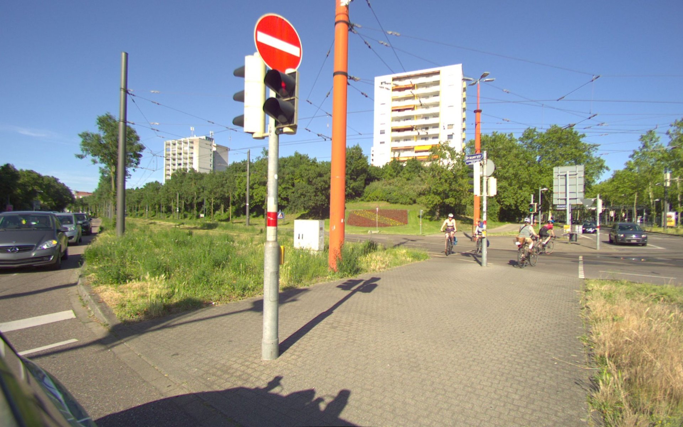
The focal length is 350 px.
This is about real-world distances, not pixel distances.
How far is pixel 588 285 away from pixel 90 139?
31.5 m

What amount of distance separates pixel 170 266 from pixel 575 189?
33574mm

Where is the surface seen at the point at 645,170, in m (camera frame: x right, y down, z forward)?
(52.26, -6.78, 60.04)

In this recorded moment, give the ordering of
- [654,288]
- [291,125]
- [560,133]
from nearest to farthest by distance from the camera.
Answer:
[291,125] → [654,288] → [560,133]

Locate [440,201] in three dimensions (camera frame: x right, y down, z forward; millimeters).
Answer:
(14264, -1446, 48679)

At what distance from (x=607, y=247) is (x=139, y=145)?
32486 millimetres

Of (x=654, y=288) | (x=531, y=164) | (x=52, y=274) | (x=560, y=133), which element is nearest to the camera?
(x=654, y=288)

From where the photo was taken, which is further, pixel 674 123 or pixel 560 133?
pixel 560 133

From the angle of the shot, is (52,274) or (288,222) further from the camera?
(288,222)

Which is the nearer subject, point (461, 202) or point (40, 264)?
point (40, 264)

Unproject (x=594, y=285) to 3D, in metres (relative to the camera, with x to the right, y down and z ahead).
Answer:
(5.35, 1.48, 7.35)

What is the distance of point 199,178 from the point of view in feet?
193

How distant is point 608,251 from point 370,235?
49.4ft

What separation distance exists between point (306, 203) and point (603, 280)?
44411mm

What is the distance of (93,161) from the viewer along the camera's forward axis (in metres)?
26.6

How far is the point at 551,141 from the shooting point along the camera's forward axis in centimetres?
6910

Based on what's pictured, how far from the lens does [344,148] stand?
201ft

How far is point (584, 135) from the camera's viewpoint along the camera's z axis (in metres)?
65.4

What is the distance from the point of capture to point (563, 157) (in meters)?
66.2

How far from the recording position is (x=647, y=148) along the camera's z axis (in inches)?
1975

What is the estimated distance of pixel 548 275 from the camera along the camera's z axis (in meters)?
9.49

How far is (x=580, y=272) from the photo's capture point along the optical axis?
10361 millimetres

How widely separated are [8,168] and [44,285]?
68042 mm
